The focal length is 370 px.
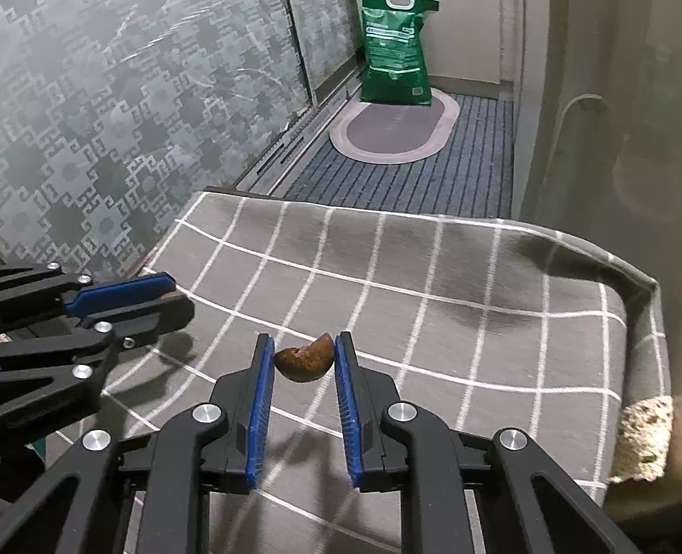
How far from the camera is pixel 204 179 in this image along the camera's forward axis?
711 mm

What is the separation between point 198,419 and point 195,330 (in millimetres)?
128

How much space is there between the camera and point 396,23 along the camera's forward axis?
3.434 ft

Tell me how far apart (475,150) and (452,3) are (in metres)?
0.550

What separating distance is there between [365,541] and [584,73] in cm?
48.8

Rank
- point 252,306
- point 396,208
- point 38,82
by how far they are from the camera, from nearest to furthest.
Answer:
1. point 252,306
2. point 38,82
3. point 396,208

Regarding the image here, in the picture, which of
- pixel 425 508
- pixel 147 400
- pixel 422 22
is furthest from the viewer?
pixel 422 22

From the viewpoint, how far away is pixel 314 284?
0.670 feet

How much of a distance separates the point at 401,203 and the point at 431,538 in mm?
894

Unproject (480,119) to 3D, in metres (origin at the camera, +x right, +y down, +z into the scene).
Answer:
(0.494, -0.528, 1.117)

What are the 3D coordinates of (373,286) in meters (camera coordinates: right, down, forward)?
(0.017, 0.005, 0.197)

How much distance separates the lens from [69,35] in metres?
0.332

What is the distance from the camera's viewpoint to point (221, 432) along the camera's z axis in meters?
0.077

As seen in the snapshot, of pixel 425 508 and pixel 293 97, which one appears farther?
pixel 293 97

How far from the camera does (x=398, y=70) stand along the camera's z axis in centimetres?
112.5

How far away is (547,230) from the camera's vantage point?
0.163m

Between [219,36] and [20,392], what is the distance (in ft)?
2.524

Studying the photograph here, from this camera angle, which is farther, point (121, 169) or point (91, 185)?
point (121, 169)

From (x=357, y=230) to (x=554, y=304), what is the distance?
0.376ft

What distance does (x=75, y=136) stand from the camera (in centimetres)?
41.3

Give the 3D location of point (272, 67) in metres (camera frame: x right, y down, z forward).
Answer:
(-0.165, -0.529, 0.809)

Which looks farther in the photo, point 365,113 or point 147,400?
point 365,113

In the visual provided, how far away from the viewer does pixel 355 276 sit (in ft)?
0.662
